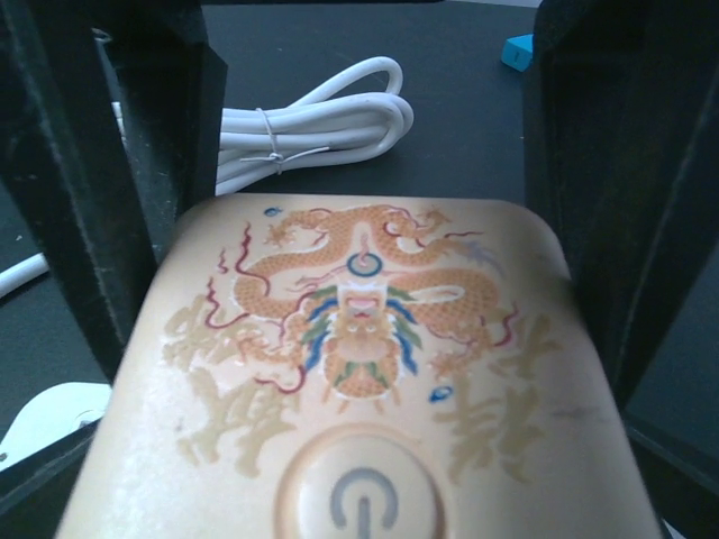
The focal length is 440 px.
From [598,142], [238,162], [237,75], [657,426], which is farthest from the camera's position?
[237,75]

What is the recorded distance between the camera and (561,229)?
0.07 meters

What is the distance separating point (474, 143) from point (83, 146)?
0.783 feet

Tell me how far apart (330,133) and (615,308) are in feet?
0.61

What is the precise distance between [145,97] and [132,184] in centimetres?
2.9

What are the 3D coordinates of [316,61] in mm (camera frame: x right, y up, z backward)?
(-29, 159, -331)

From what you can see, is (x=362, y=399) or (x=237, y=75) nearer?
(x=362, y=399)

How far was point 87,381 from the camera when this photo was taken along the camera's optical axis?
0.14 metres

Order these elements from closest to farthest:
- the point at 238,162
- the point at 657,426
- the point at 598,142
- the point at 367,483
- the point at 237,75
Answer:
the point at 367,483 → the point at 598,142 → the point at 657,426 → the point at 238,162 → the point at 237,75

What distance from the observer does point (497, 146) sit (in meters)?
0.26

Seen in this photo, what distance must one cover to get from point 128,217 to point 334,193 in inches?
6.33

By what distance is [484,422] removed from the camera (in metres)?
0.04

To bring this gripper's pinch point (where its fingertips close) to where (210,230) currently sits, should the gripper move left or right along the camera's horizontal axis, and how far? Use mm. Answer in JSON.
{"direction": "left", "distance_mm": 23}

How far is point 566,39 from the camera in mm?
76

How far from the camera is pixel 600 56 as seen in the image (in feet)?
0.25

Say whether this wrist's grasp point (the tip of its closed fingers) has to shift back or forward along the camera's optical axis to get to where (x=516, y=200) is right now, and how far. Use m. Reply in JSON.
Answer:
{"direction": "forward", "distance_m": 0.125}

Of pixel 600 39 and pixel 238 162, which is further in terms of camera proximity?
pixel 238 162

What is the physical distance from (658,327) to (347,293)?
3.8cm

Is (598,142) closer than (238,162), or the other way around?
(598,142)

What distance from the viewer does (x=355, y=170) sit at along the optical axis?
23.3 centimetres

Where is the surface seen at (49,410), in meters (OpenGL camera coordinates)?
(-0.073, -0.034, -0.104)

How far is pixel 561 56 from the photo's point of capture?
79 mm

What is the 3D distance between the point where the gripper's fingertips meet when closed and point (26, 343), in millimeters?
128

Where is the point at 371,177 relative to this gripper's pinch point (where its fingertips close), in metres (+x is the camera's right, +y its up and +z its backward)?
(0.006, 0.082, -0.133)

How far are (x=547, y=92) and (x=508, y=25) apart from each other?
1.349ft

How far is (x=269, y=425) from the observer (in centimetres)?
4.4

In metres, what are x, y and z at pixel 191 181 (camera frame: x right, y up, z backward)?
(-0.030, 0.016, -0.081)
